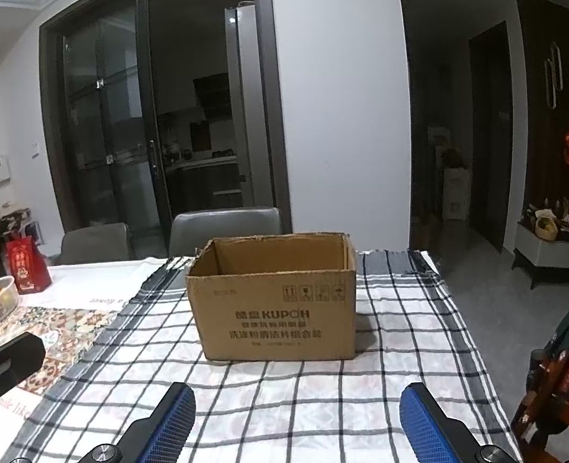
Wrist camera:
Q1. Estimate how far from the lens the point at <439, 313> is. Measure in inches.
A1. approx. 21 inches

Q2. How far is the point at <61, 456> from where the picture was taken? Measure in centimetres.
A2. approx. 29 centimetres

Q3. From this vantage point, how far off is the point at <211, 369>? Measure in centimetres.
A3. approx. 46 centimetres

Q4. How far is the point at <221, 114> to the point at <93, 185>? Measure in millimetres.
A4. approx. 2238 millimetres

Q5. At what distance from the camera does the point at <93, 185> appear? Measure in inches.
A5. approx. 75 inches

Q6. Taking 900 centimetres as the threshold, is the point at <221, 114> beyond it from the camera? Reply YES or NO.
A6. NO

